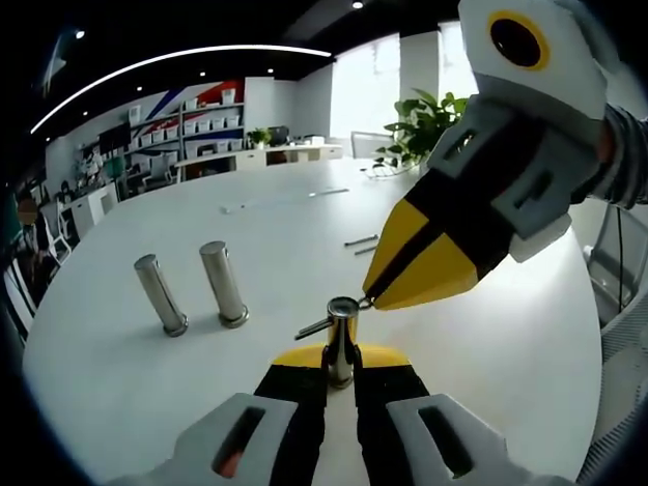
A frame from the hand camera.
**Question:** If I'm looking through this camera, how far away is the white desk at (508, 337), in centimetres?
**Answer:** Approximately 12.4 centimetres.

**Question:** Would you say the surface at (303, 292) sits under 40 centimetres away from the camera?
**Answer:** Yes

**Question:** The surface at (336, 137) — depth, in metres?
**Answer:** Its depth is about 3.840 metres.

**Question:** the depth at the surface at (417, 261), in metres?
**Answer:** It's roughly 0.085 metres from the lens.

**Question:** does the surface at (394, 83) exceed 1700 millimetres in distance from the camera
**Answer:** Yes

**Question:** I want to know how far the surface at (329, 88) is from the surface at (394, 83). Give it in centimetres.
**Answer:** approx 169.9 centimetres

